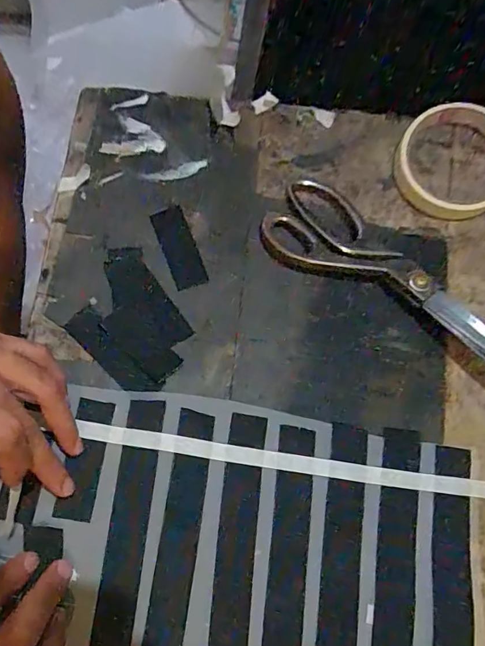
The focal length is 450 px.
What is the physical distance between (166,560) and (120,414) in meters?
0.10

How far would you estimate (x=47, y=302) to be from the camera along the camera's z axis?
12.79 inches

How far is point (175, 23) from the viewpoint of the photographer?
108.5 cm

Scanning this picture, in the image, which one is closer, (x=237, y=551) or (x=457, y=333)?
(x=237, y=551)

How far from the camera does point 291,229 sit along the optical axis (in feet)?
1.27

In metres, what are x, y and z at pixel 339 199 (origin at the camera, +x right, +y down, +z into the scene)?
(0.068, -0.084, 0.408)

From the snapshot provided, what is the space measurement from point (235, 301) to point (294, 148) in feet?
0.47

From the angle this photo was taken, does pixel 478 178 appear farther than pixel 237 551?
Yes

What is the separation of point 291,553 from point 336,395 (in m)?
0.12

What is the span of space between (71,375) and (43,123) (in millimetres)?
651

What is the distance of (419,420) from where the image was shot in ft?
1.11

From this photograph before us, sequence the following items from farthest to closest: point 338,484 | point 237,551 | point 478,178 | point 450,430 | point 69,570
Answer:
1. point 478,178
2. point 450,430
3. point 338,484
4. point 237,551
5. point 69,570

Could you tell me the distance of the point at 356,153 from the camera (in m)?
0.43

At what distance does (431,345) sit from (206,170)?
0.723ft

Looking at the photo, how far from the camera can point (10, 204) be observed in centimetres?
40.3

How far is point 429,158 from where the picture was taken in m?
0.44

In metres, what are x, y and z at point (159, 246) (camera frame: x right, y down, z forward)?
(-0.068, -0.052, 0.368)

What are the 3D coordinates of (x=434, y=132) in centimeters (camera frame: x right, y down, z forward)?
(14.3, -13.6, 44.6)

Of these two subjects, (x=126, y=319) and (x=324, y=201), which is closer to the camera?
(x=126, y=319)

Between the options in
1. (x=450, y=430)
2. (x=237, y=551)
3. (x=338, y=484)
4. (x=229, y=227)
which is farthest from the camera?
(x=229, y=227)

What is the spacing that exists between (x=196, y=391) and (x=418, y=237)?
21.7 centimetres

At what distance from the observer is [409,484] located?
0.31 m

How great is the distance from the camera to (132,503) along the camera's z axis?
0.27 meters
